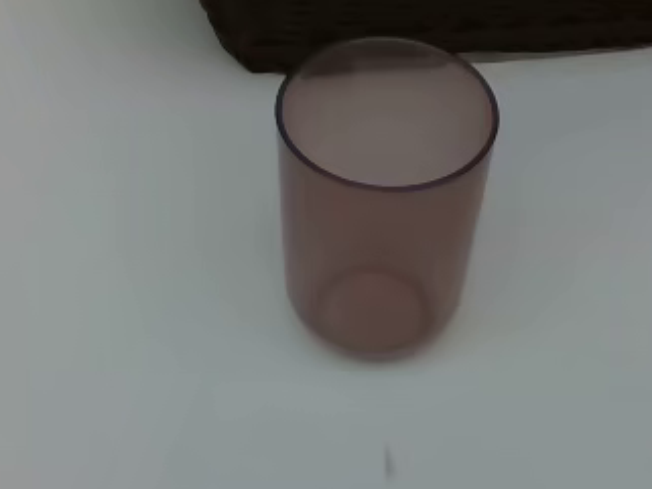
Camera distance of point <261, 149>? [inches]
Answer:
19.8 in.
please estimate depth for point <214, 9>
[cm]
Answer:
51.3 cm.
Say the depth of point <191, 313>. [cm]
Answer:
44.5 cm.
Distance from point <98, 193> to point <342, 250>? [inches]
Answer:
5.5 in.
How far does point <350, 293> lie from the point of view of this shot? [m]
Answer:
0.400 m.
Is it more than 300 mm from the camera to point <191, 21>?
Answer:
Yes.
